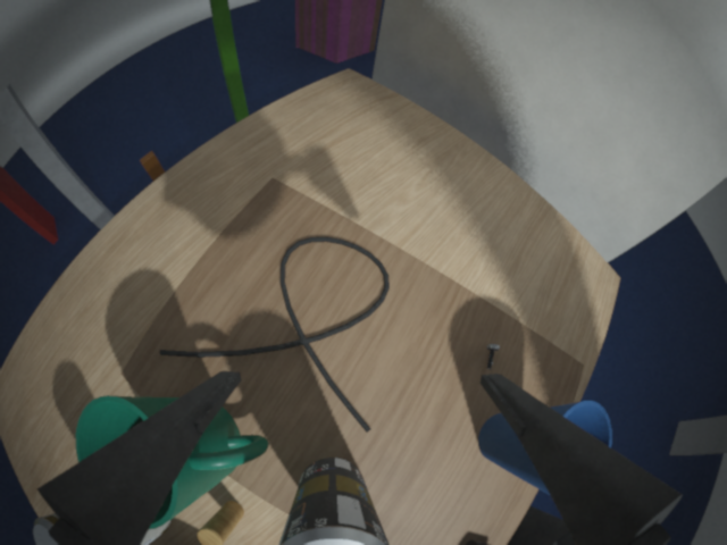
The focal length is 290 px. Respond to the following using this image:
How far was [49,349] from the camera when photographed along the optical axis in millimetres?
187

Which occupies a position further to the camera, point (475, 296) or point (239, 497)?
point (475, 296)

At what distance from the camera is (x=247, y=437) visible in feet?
0.572

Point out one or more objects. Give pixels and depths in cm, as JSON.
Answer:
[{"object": "bolt", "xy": [491, 357], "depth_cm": 24.2}, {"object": "can", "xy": [333, 508], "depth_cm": 10.3}, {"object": "cylinder", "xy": [220, 523], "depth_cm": 13.2}, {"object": "mug", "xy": [191, 480], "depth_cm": 10.5}]

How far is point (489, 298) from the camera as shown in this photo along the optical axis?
0.273 metres

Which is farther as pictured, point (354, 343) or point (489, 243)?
point (489, 243)

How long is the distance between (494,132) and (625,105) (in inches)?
8.98

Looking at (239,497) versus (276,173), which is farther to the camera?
(276,173)

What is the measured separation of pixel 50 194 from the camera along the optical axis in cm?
123.9

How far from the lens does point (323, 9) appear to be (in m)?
1.567

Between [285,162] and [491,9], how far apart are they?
0.361 m

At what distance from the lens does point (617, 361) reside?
1223 mm

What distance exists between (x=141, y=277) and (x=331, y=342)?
0.212 meters

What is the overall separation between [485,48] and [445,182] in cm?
23.7

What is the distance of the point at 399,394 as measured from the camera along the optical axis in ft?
0.751

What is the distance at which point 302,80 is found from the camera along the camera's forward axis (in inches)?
71.66

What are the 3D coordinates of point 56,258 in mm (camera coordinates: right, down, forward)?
(-1961, -91, 1082)

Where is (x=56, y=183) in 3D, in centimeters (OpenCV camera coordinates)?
(-140.2, -40.7, 72.5)
